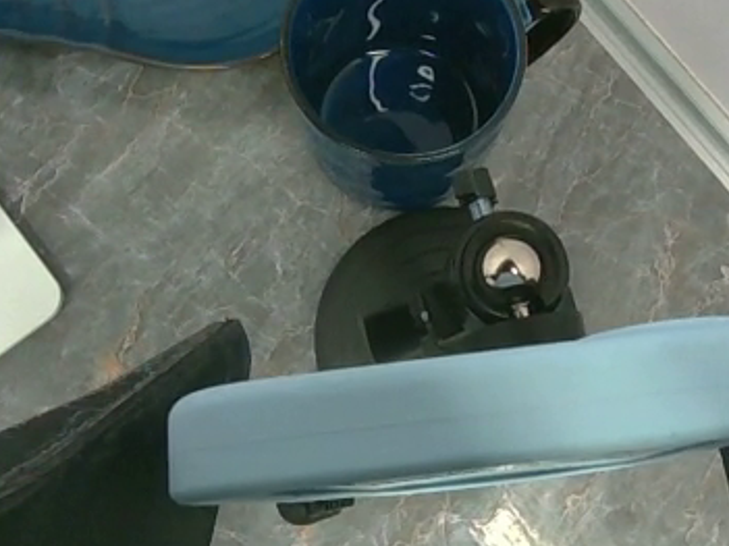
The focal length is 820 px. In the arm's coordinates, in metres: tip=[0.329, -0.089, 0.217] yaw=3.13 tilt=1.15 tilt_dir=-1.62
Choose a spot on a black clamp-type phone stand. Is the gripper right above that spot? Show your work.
Black clamp-type phone stand: at (484, 268)
Going straight down, the gripper lands at: (434, 409)
Gap right in the image ≈ 0.006 m
Gap up in the image ≈ 0.024 m
Image right, in the arm's axes = (cos(yaw), sin(yaw)) = (cos(3.13), sin(3.13)) = (-1.000, 0.012)
Image up, in the arm's axes = (-sin(yaw), cos(yaw)) = (-0.012, -1.000)
Move = gap right × image right + gap up × image up = 0.006 × (-1.000, 0.012) + 0.024 × (-0.012, -1.000) = (-0.006, -0.024) m
New position = tip + move = (0.329, -0.089) + (-0.006, -0.024) = (0.323, -0.113) m
Length of the move = √((-0.006)² + (-0.024)²) = 0.025 m
Lined up (within 0.02 m)? 0.025 ≥ 0.02, so no
